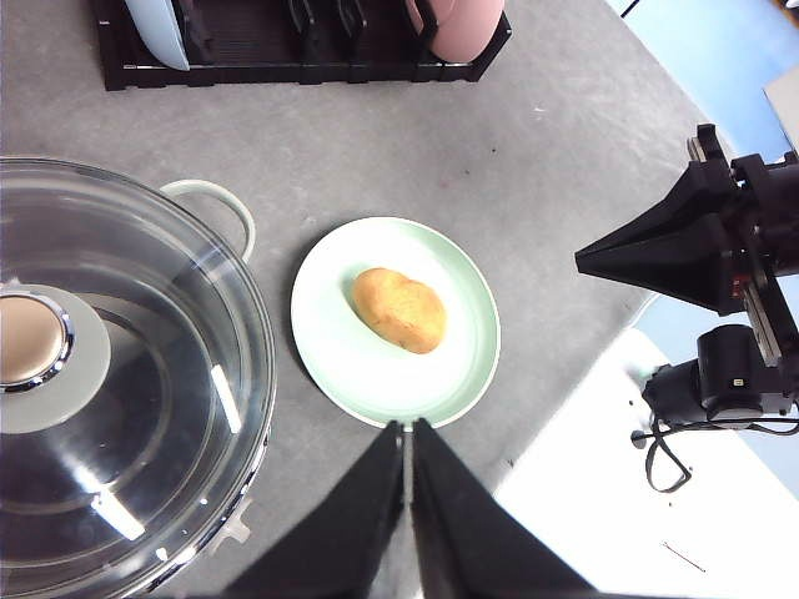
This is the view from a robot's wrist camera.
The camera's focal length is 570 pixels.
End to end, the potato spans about 9 centimetres.
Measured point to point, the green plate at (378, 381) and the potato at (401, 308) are 7 centimetres apart.
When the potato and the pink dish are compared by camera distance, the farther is the pink dish.
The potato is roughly 6 centimetres across.
